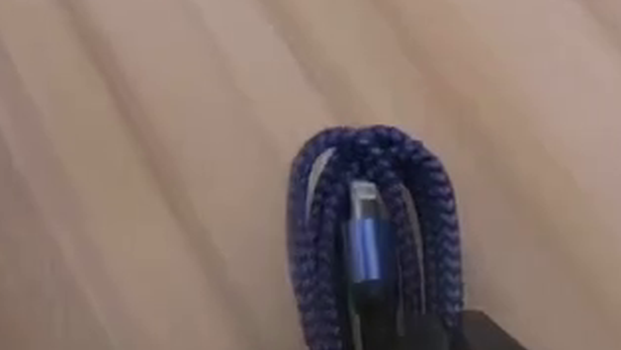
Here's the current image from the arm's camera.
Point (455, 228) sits 11.7 centimeters from the camera.
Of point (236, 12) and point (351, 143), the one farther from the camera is point (236, 12).
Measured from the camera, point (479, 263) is 12.4 centimeters away.
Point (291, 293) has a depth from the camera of 12.5 centimeters.
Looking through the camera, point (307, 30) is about 14.2 centimeters away.
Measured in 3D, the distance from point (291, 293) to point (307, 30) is 5.6 centimeters.
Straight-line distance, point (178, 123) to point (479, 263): 6.8 centimeters.
